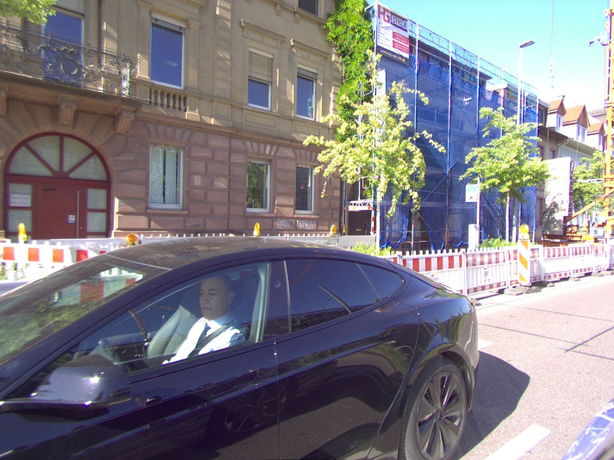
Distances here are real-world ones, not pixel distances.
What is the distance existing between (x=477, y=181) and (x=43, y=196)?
17482 mm

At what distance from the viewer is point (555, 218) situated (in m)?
20.4

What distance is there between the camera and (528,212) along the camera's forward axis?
23.2 metres

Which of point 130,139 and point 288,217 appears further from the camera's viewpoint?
point 288,217

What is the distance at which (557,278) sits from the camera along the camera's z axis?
39.0 feet

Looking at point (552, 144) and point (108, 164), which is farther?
point (552, 144)

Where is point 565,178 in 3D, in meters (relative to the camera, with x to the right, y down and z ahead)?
(13.51, -2.61, 20.06)

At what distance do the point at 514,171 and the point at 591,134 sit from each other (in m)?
29.4

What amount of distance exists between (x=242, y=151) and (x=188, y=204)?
2.63 metres

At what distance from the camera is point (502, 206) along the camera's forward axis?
832 inches

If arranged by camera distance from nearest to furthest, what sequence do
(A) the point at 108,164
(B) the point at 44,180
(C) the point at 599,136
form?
(B) the point at 44,180 → (A) the point at 108,164 → (C) the point at 599,136

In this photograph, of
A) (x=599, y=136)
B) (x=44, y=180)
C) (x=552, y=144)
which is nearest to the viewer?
(x=44, y=180)

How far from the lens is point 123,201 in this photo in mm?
10638

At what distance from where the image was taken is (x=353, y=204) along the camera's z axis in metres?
16.6

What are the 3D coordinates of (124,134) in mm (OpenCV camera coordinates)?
(-5115, -2575, 10612)

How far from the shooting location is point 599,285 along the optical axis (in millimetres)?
10655

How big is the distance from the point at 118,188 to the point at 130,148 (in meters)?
1.15

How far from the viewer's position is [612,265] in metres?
14.4

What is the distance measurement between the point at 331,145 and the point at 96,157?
7.01 meters

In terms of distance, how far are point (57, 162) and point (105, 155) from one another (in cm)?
120

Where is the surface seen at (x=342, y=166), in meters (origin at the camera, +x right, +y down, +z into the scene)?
(1.14, -1.99, 12.32)

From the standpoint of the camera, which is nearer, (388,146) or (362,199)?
(388,146)

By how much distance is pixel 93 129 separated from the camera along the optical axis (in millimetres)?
10122
